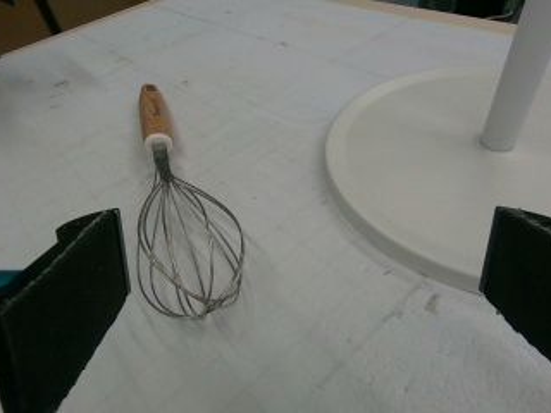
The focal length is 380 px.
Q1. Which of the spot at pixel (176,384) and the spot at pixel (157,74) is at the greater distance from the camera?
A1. spot at pixel (157,74)

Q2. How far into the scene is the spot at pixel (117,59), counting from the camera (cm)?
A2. 44.4

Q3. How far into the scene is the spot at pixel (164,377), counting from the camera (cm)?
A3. 16.3

